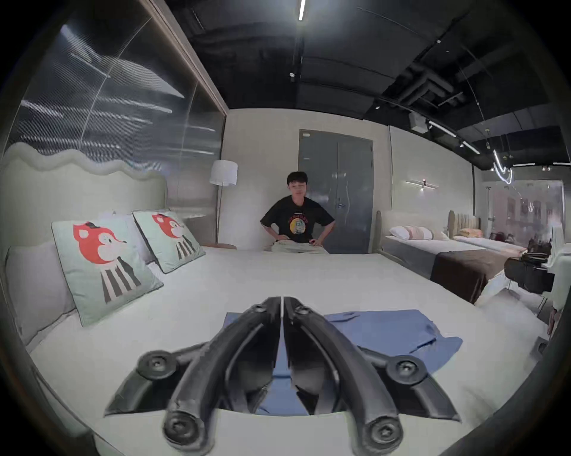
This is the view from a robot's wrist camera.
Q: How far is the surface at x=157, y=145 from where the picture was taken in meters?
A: About 1.12 metres.
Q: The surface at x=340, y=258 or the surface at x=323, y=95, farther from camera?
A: The surface at x=323, y=95.
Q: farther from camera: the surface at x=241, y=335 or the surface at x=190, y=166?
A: The surface at x=190, y=166.
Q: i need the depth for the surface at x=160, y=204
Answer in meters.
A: About 1.20 metres.
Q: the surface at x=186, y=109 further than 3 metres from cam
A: No.
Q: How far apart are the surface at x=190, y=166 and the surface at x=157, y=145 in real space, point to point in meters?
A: About 0.69 metres.
